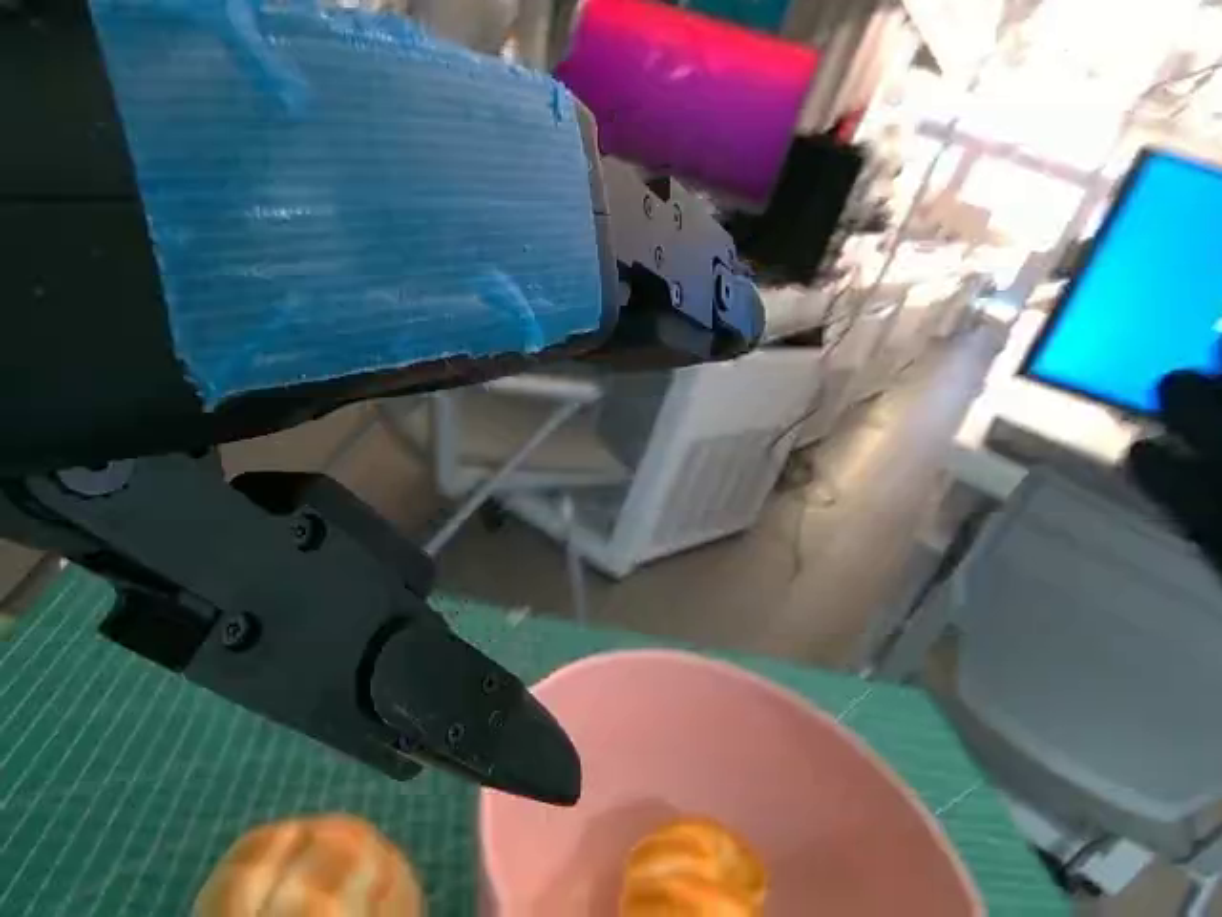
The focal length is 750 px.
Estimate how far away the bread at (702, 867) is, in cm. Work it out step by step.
Actual size ≈ 6.1 cm
Edges: (625, 867), (764, 867)
Size in pixels = 764 - 625 = 139 px
Depth = focal length · actual size / size in pixels = 750 · 6.1 / 139 = 32.9 cm
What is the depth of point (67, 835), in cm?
28.6
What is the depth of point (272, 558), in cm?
7.8
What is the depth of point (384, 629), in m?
0.09
